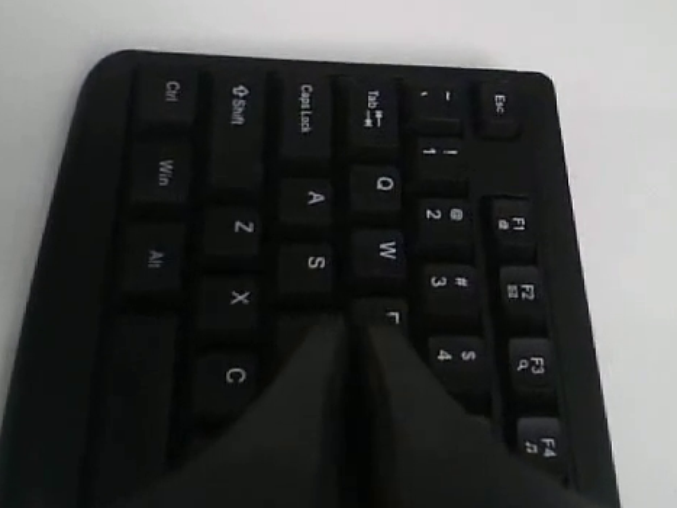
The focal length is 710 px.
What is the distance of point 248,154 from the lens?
0.633 ft

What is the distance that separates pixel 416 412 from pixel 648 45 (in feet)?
0.705

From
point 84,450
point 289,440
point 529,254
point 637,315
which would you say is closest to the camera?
point 289,440

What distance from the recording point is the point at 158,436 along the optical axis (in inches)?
6.59

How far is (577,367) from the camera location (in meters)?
0.186

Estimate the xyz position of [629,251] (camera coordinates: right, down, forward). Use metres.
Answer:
(0.090, -0.001, 0.221)

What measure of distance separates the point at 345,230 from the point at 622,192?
3.83 inches

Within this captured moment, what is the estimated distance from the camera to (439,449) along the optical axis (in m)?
0.075

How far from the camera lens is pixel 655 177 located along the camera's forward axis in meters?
0.232

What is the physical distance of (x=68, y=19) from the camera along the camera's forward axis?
0.724 ft

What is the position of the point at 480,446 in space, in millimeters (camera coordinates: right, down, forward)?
(15, 20, 76)

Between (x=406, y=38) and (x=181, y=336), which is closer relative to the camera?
(x=181, y=336)

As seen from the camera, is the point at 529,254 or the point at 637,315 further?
the point at 637,315

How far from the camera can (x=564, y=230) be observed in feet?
0.654

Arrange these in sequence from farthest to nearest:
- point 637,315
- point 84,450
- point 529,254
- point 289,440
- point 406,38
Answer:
point 406,38 > point 637,315 > point 529,254 > point 84,450 > point 289,440

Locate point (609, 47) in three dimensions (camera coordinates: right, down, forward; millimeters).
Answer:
(95, -73, 247)

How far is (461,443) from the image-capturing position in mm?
77

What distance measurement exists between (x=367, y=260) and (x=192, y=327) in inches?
1.86

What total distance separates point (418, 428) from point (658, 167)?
7.35 inches

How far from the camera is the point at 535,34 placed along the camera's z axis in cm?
24.5

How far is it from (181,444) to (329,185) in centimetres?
7.5

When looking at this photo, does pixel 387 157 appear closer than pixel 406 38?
Yes

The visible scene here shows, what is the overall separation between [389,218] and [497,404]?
0.180 feet
